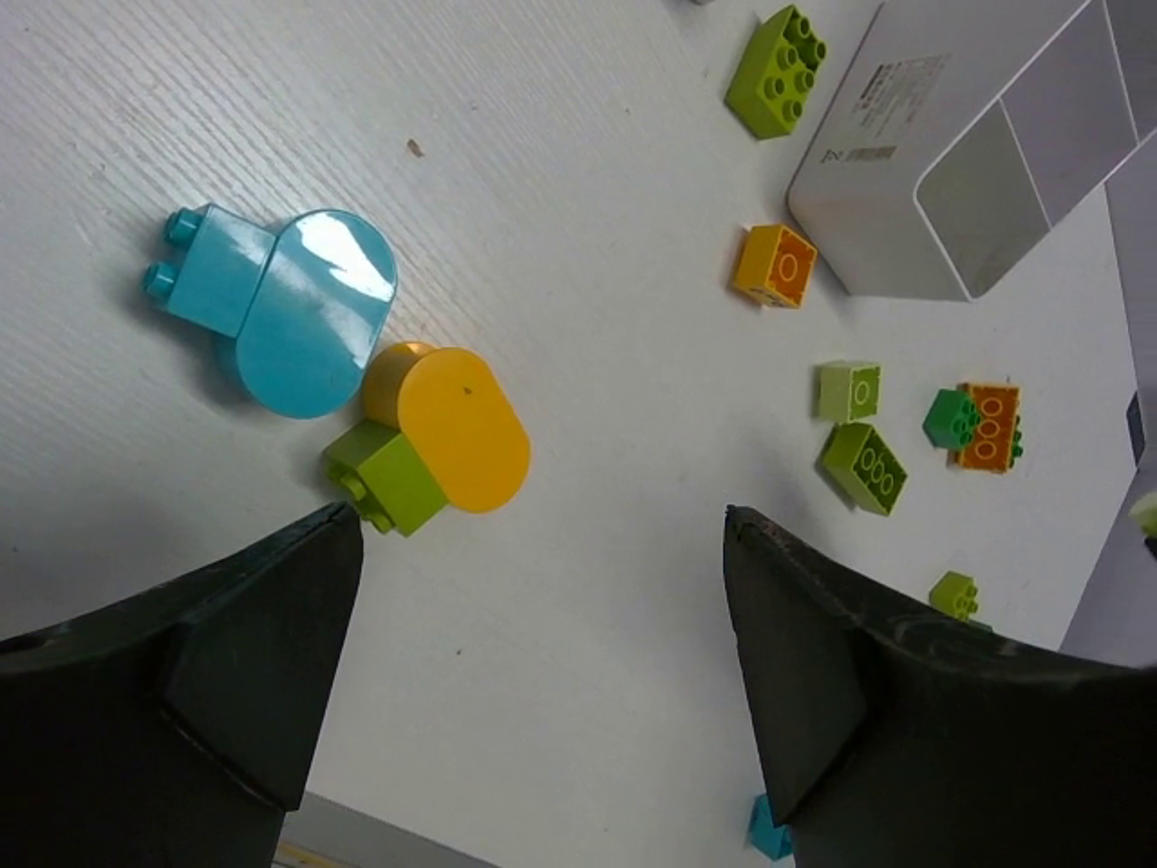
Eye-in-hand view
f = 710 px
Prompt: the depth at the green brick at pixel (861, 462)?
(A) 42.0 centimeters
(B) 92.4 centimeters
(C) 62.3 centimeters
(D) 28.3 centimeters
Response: (A)

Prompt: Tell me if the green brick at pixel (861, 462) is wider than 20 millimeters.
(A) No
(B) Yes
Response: (B)

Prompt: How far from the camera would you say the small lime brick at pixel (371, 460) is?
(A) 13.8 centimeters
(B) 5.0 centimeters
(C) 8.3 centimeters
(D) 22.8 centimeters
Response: (D)

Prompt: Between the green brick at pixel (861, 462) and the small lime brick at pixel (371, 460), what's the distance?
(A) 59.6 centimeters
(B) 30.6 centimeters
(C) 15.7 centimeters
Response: (B)

